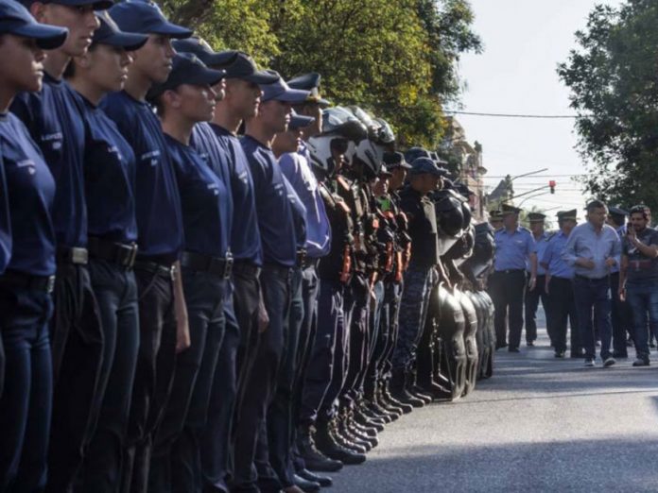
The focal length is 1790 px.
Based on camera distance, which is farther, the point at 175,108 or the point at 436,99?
the point at 436,99

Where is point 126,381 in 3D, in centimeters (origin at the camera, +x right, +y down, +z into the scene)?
(-67, 44, 587)

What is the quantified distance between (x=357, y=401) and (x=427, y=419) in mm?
1258

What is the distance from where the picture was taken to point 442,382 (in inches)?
598

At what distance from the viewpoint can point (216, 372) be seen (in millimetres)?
7281

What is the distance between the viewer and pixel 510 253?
25094 mm

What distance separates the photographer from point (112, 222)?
5.84 metres

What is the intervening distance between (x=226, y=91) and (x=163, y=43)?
135cm

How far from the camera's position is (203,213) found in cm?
698

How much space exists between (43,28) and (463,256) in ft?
36.7

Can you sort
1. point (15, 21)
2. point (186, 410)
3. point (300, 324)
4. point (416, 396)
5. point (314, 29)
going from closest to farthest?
1. point (15, 21)
2. point (186, 410)
3. point (300, 324)
4. point (416, 396)
5. point (314, 29)

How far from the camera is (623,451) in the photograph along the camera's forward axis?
10625 mm

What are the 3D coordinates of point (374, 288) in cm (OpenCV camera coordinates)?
(31, 28, 1193)

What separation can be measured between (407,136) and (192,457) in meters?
45.6

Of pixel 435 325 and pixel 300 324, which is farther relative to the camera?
pixel 435 325

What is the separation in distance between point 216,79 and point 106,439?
1693 millimetres

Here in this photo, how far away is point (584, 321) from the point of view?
2094 centimetres

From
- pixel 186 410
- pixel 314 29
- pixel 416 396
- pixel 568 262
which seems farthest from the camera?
pixel 314 29

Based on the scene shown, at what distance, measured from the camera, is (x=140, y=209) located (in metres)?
6.36

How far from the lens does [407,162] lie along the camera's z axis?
14.3 meters

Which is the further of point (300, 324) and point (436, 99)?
point (436, 99)

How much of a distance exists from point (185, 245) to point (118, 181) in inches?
43.5

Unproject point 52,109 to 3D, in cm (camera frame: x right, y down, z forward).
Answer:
(-85, -42, 552)
